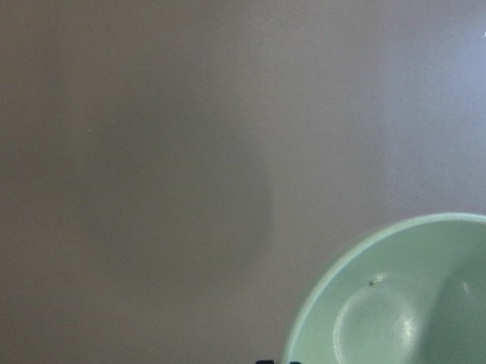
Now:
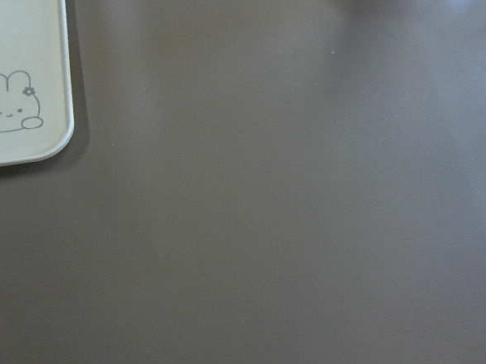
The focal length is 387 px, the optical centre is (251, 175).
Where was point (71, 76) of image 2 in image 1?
out of view
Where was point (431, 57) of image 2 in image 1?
out of view
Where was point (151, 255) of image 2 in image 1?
out of view
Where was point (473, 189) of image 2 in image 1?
[382, 54]
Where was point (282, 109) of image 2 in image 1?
out of view
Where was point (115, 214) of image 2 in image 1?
out of view
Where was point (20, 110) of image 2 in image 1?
out of view
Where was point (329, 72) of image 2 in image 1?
out of view
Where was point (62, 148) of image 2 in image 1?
out of view
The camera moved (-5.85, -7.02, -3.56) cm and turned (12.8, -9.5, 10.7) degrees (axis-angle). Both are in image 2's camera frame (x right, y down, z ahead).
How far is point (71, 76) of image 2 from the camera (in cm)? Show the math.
In image 1: out of view, so can't triangulate
Depth by eye ~ 37.1 cm
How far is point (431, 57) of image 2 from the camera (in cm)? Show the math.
In image 1: out of view, so can't triangulate
Depth by eye ~ 42.9 cm
